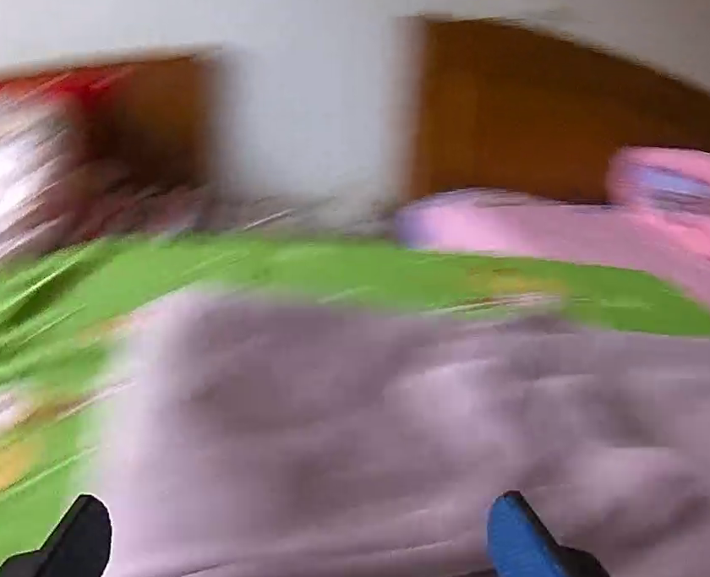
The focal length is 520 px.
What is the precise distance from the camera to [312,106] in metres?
1.600

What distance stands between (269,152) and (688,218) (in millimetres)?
1316

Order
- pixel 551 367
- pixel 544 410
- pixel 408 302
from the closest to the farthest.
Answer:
1. pixel 544 410
2. pixel 551 367
3. pixel 408 302

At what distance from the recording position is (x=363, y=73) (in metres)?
1.583

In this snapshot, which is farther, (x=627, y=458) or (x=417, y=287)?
(x=417, y=287)

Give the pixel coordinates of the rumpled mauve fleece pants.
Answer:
(473, 432)

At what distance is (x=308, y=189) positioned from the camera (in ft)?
5.579

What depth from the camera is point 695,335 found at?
0.506m

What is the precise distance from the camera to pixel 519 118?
1555 mm

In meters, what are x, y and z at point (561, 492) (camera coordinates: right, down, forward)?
(0.096, 0.088, 0.212)

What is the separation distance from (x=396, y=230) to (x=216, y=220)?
50.0 cm

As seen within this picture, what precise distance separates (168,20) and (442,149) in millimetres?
935

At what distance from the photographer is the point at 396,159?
1.709m

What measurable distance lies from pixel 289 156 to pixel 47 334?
1.366 m

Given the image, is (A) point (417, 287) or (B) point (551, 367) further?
(A) point (417, 287)

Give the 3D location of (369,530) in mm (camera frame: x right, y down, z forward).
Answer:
(7, 91, 185)

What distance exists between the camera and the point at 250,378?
0.266 m

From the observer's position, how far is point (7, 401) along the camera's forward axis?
27.6cm
